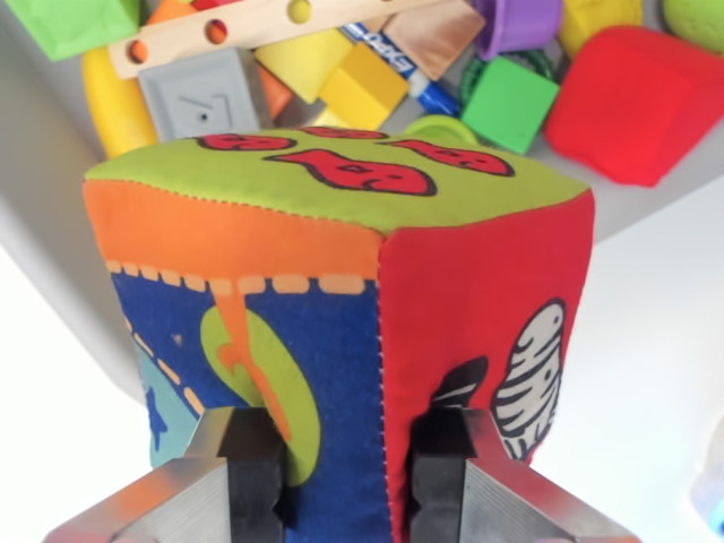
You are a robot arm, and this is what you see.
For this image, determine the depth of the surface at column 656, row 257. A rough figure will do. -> ~42 cm
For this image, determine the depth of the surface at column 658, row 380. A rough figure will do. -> ~45 cm
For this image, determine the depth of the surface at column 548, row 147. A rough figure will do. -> ~37 cm
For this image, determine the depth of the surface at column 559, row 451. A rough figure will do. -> ~47 cm
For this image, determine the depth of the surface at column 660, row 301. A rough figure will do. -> ~43 cm
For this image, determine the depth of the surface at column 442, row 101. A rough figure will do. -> ~37 cm
